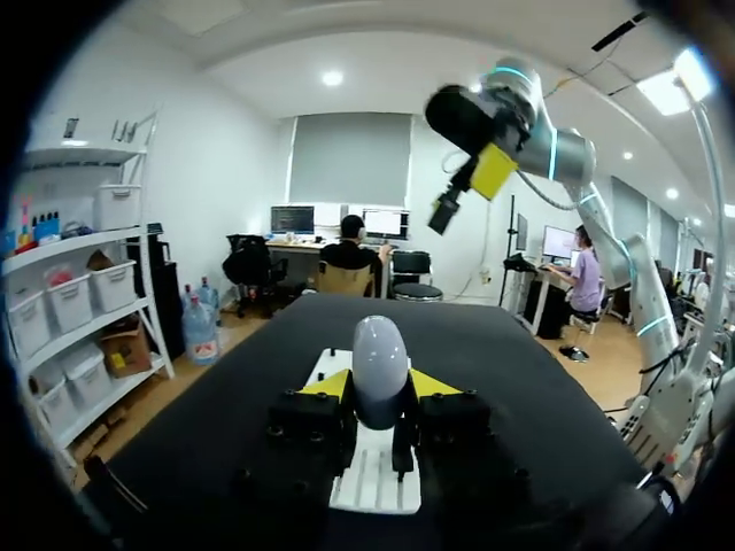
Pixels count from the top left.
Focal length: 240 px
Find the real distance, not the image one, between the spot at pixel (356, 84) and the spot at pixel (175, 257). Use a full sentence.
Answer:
distance from the spot at pixel (356, 84) to the spot at pixel (175, 257) is roughly 7.8 feet
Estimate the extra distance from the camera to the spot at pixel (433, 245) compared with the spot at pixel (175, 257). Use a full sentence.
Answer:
The offset in depth of the spot at pixel (433, 245) relative to the spot at pixel (175, 257) is 4.4 feet.
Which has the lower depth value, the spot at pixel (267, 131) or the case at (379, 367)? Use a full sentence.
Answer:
Looking at the spot at pixel (267, 131) and the case at (379, 367), the camera sits closer to the case at (379, 367).
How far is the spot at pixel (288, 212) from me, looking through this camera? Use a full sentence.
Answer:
The camera sees the spot at pixel (288, 212) at a depth of 8.6 feet.
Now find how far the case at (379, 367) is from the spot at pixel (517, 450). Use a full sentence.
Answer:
Measured in 3D, the distance from the spot at pixel (517, 450) to the case at (379, 367) is 0.9 feet.
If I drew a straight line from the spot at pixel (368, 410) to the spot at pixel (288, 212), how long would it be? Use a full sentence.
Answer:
Between the spot at pixel (368, 410) and the spot at pixel (288, 212), the distance is 9.4 feet.
